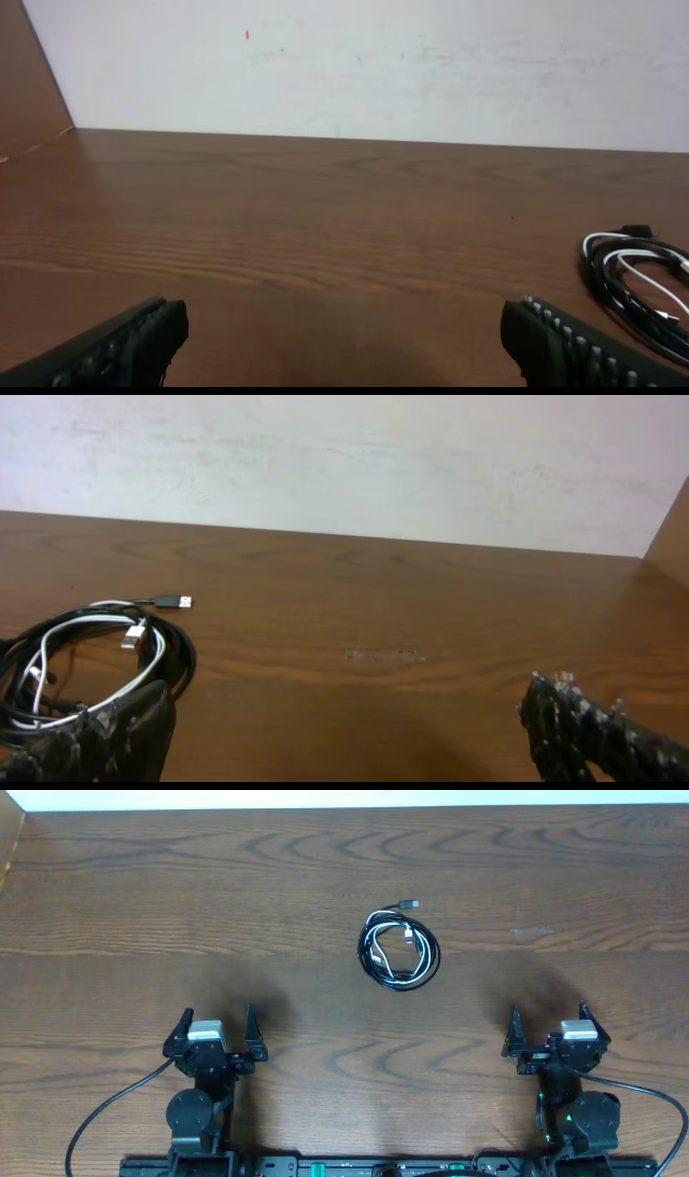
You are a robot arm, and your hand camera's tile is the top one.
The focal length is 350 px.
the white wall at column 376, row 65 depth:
55.6 centimetres
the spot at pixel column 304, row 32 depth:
54.0 centimetres
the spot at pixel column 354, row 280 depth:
33.3 centimetres
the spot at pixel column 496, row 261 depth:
35.9 centimetres
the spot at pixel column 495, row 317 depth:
29.9 centimetres
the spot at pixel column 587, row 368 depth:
6.9 centimetres
